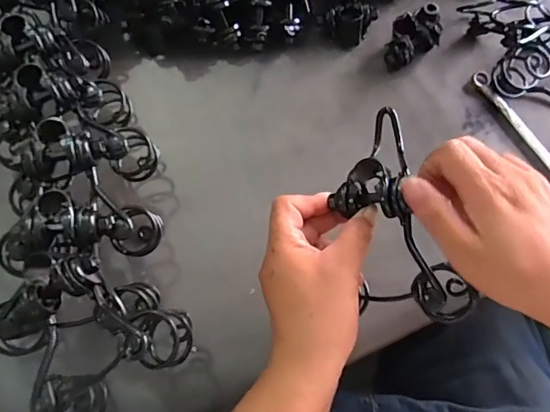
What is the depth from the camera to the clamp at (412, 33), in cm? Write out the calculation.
Edges: (383, 55), (440, 17)
Physical size across the view ~ 7.7 cm
Size in the image = sqrt((440 - 383)**2 + (55 - 17)**2) = 69 px
Focal length ~ 470 px
Distance from the camera = focal length * physical size / size in the image = 470 * 7.7 / 69 = 52.4 cm
